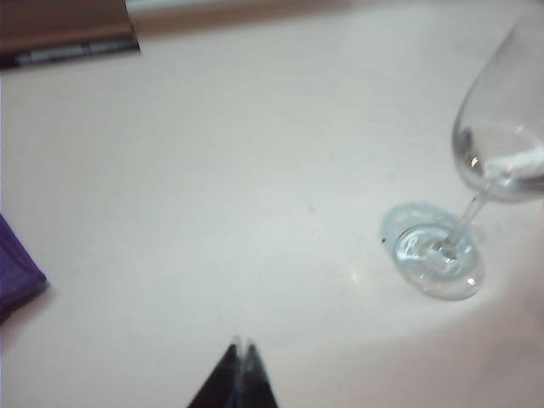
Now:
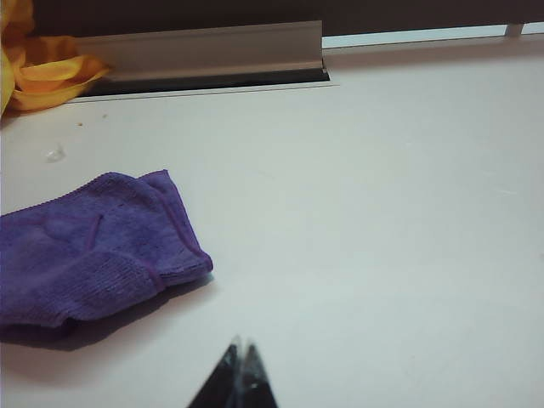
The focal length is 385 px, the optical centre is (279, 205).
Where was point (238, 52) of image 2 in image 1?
[33, 20]
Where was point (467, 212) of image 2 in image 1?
[259, 180]
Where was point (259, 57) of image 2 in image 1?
[59, 24]
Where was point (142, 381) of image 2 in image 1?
[4, 386]
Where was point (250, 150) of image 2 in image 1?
[65, 144]
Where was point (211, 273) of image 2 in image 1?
[46, 281]
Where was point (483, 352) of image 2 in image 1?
[264, 290]
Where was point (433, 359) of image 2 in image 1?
[231, 304]
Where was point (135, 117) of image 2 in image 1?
out of view
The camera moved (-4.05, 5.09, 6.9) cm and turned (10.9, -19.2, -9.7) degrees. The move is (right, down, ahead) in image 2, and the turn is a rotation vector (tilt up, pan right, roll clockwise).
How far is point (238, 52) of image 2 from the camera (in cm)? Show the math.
In image 1: (33, 20)
Lens distortion: small
Corrected for the turn = (33, 20) rotated by (-10.9, 19.2, 9.7) degrees = (219, 99)
Shift in y = 99 − 52 = 47 px
Pixels from centre = 99 − 205 = -106 px
Depth = (focal length × move down − pixels from centre × move ahead) ÷ shift = (385 × 5.09 − (-106) × 6.9) ÷ 47 = (1959.65 − (-731.4)) ÷ 47 = 2691.05 ÷ 47 = 57.3 cm
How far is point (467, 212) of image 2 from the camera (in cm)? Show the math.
In image 1: (259, 180)
Lens distortion: small
Corrected for the turn = (259, 180) rotated by (-10.9, 19.2, 9.7) degrees = (389, 263)
Shift in x = 389 − 467 = -78 px
Pixels from centre = 389 − 279 = 110 px
Depth = (focal length × move right − pixels from centre × move ahead) ÷ shift = (385 × (-4.05) − 110 × 6.9) ÷ (-78) = (-1559.25 − 759) ÷ (-78) = -2318.25 ÷ (-78) = 29.7 cm
